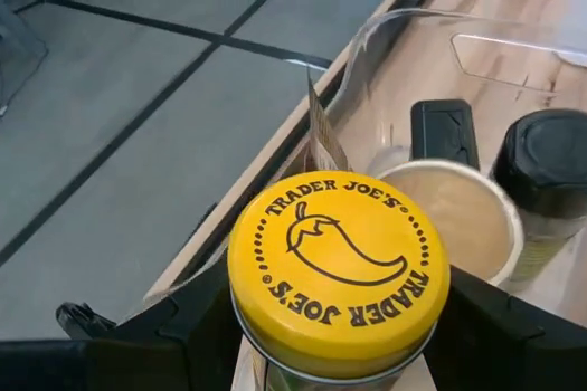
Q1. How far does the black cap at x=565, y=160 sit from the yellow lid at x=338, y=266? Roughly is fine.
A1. That's roughly 12 cm.

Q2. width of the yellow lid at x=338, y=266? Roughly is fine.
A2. About 5 cm across.

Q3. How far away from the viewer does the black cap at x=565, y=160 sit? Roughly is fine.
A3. Roughly 14 cm from the viewpoint.

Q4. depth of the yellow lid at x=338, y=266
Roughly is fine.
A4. Around 7 cm.

